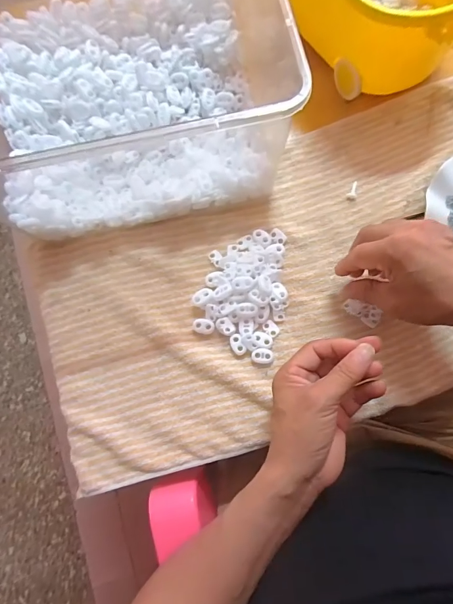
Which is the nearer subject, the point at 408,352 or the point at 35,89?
the point at 408,352

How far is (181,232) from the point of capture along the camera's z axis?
41.8 cm

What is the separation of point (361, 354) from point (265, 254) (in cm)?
15.5

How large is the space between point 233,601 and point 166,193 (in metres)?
0.374

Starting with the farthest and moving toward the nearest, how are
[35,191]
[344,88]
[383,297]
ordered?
[344,88] > [35,191] > [383,297]

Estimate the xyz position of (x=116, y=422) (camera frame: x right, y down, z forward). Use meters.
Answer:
(-0.109, 0.122, 0.362)

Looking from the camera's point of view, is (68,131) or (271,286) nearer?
(271,286)

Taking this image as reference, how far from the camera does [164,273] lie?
40.0cm

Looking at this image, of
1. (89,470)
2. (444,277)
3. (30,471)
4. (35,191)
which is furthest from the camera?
(30,471)

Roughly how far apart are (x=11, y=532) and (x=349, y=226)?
36.80 inches

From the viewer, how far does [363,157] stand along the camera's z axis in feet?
1.403

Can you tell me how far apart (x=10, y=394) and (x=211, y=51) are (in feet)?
2.770

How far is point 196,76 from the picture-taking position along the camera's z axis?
45.3cm

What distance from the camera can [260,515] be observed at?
0.259 meters

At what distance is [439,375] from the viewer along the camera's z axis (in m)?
0.344

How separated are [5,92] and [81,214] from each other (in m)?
0.151

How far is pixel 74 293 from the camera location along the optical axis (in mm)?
407

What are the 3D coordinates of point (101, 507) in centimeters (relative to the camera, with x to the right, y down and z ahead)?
(-28.6, 47.3, 81.2)

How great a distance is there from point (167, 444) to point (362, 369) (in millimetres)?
202

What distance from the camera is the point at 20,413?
0.900m

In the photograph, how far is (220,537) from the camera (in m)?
0.267

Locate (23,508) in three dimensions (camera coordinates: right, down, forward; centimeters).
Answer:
(-45.3, 46.5, 80.7)

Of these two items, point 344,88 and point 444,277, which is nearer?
point 444,277
